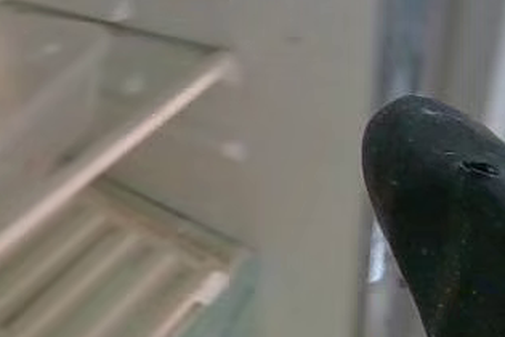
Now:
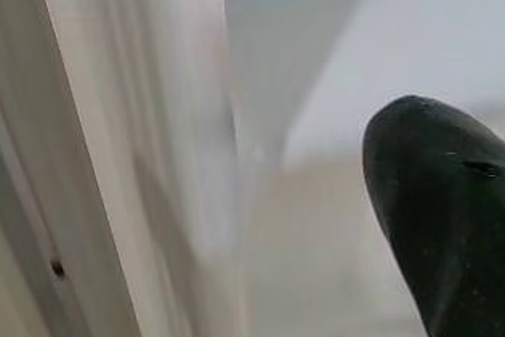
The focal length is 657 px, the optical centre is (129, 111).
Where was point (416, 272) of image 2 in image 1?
on the gripper
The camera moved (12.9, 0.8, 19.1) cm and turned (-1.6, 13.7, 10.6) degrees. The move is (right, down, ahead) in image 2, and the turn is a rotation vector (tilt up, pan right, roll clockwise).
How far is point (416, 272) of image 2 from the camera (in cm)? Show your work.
Match in image 1: it moves with the camera, so can't triangulate
Depth by eye ≈ 8.5 cm
